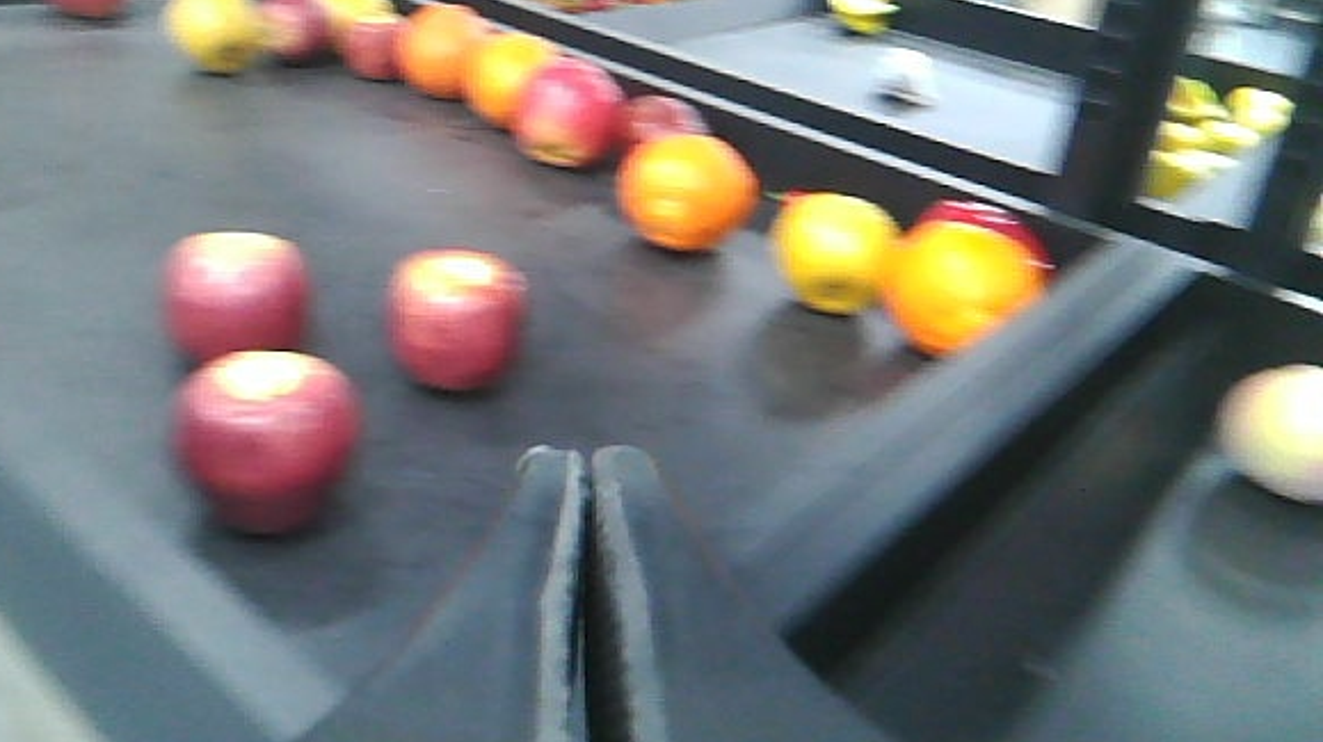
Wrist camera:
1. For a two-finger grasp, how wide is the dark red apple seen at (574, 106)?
Approx. 9.6 cm.
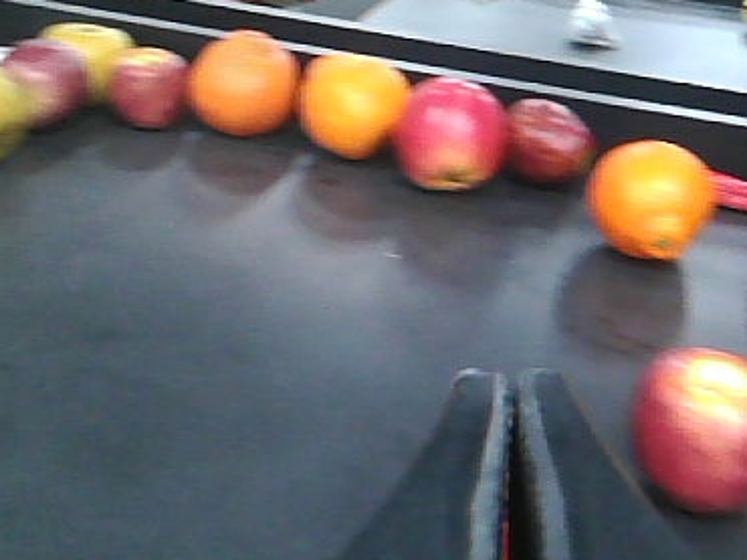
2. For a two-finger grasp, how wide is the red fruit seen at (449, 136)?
Approx. 9.4 cm.
